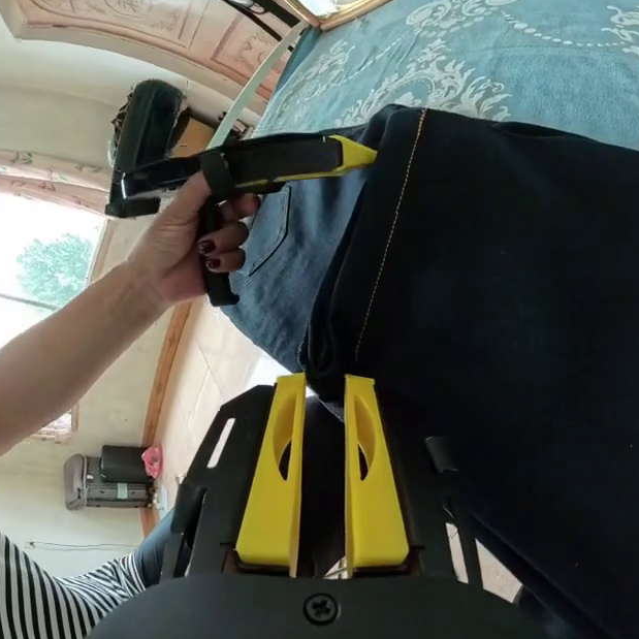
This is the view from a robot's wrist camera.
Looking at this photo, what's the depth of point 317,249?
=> 31 cm.
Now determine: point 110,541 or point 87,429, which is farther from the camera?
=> Point 87,429.
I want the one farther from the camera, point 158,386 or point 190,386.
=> Point 158,386.
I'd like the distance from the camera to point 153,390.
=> 301 cm.
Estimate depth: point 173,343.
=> 301 cm.
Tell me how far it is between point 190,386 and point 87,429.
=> 182 cm.
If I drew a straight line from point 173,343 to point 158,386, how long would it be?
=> 55 cm.
